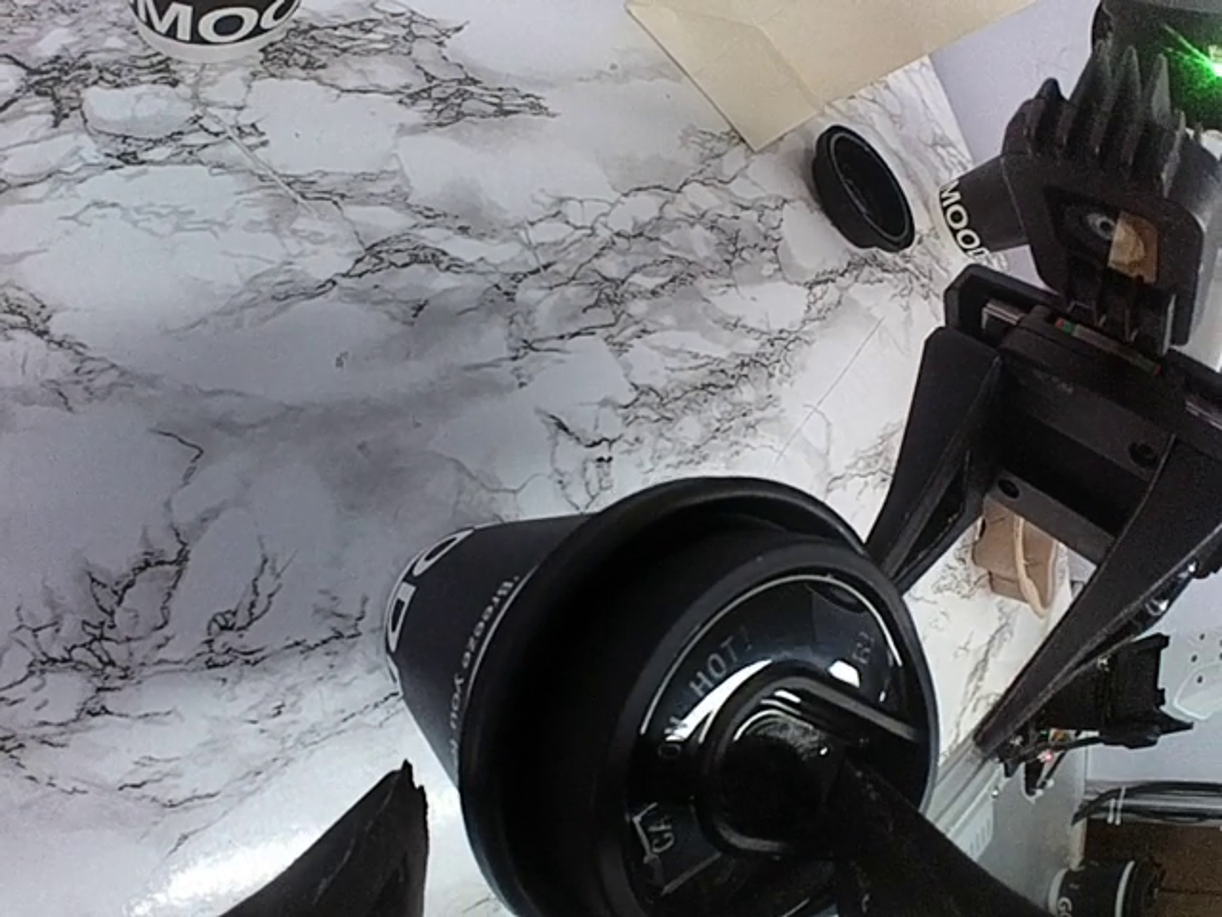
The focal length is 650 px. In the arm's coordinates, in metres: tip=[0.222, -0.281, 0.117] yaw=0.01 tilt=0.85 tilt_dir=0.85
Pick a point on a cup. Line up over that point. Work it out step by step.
Cup: pixel (573, 669)
Going straight down, the gripper lands at: (629, 806)
Error right in the image ≈ -0.008 m
Error up in the image ≈ 0.023 m
Image right, in the arm's axes = (cos(yaw), sin(yaw)) = (cos(0.01), sin(0.01)) = (1.000, 0.010)
Image up, in the arm's axes = (-sin(yaw), cos(yaw)) = (-0.010, 1.000)
Move = error right * image right + error up * image up = -0.008 * (1.000, 0.010) + 0.023 * (-0.010, 1.000) = (-0.008, 0.023) m
Goal = tip + move = (0.222, -0.281) + (-0.008, 0.023) = (0.214, -0.258) m
Length of the move = sqrt((-0.008)^2 + 0.023^2) = 0.024 m
Lined up before moving (within 0.02 m)? 0.024 >= 0.02, so no
